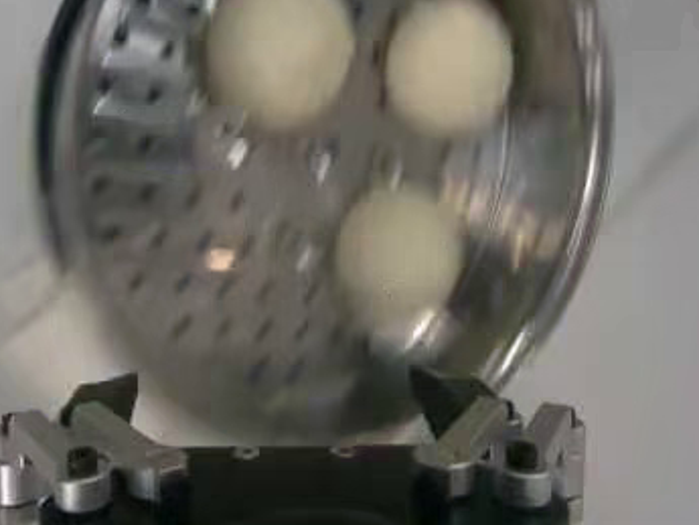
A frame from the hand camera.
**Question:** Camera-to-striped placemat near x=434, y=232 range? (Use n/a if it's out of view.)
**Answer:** n/a

**Question:** I want to know how far the steamer near x=124, y=272 is from the camera. (Use n/a if it's out of view.)
**Answer:** 32.2 cm.

**Question:** Is point x=73, y=21 nearer the camera than point x=550, y=116 is?
**Answer:** Yes.

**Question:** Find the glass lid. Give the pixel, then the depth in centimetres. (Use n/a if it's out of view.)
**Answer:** n/a

**Question:** Give me the range from the camera to point x=298, y=226.
**Answer:** 37.4 cm.

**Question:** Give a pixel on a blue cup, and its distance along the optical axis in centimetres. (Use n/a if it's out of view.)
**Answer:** n/a

